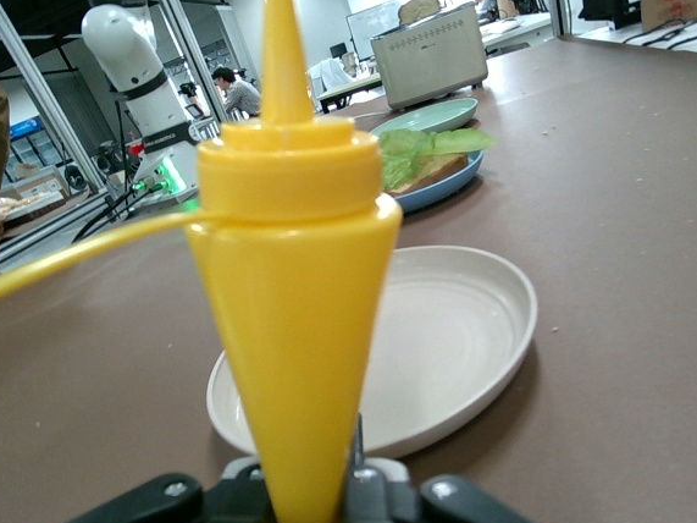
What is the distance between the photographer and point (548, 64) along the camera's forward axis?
1.091 meters

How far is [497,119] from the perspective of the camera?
76.9 centimetres

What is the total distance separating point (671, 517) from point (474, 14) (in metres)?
1.117

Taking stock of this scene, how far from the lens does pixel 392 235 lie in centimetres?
8.3

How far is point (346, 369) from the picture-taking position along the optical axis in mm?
89

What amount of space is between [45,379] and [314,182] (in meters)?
0.460

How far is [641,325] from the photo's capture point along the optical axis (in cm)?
24.2

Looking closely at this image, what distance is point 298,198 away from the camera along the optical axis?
76mm

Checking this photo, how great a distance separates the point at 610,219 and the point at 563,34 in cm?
142.7

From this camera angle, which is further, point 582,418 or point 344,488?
point 582,418

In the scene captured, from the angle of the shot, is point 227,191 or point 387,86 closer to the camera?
point 227,191

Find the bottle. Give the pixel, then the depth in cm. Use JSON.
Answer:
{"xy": [293, 304], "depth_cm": 7.9}

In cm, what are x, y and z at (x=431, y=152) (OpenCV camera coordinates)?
(9.9, -13.0, 56.4)

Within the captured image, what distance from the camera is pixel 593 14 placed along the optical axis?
1.380 metres

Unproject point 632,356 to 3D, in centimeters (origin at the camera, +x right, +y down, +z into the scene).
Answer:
(13.9, 4.6, 22.6)

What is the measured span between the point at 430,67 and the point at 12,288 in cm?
114.8

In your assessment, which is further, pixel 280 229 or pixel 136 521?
pixel 136 521

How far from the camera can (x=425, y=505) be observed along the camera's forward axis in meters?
0.111
